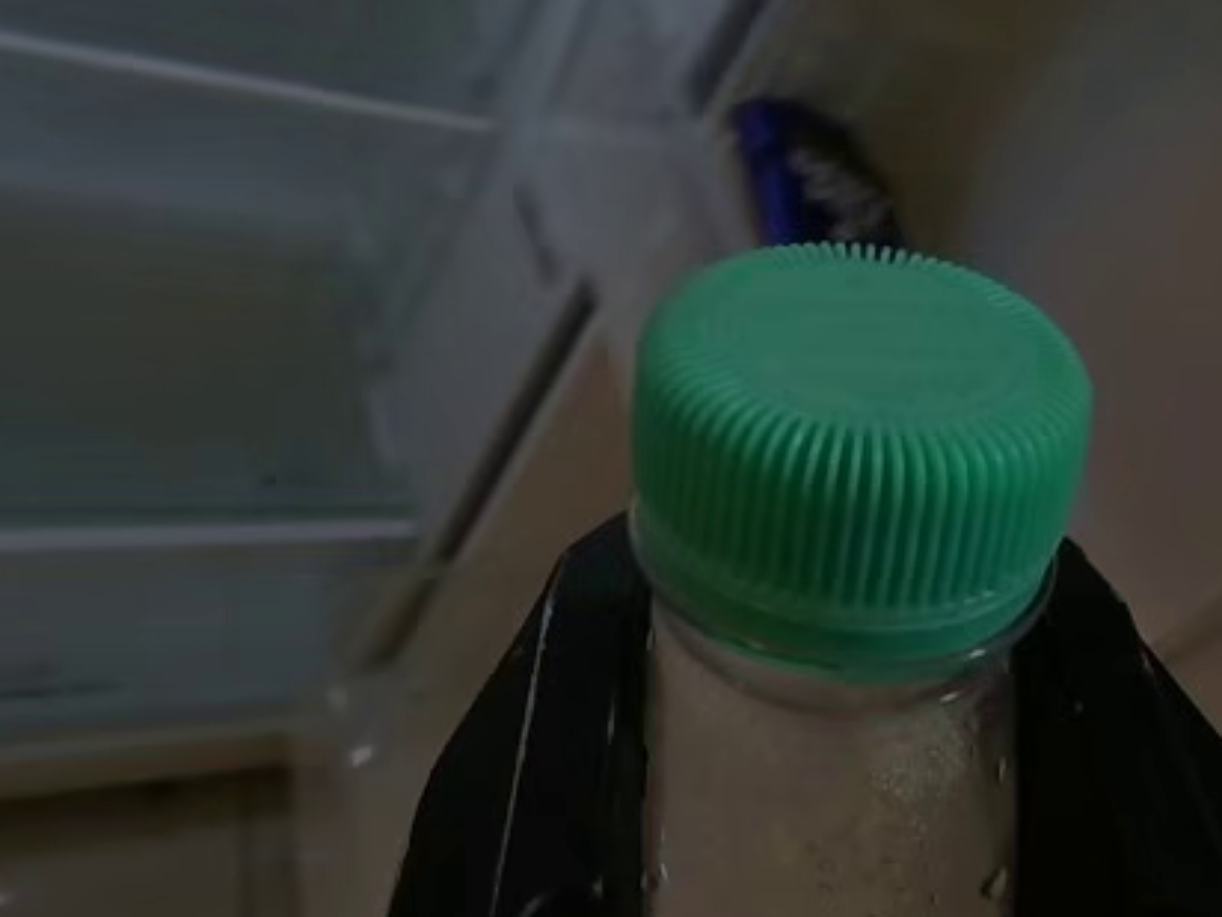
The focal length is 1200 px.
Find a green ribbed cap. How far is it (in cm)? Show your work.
Position in the image: (858, 422)
Edges: (634, 433), (1076, 489)
Apparent size = √((1076 − 634)² + (489 − 433)²) = 446 px
Actual size ≈ 2.7 cm
Depth = focal length × actual size ÷ apparent size = 1200 × 2.7 ÷ 446 = 7.3 cm
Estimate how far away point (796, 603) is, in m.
0.070
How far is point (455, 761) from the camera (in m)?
0.077
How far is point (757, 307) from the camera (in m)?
0.078
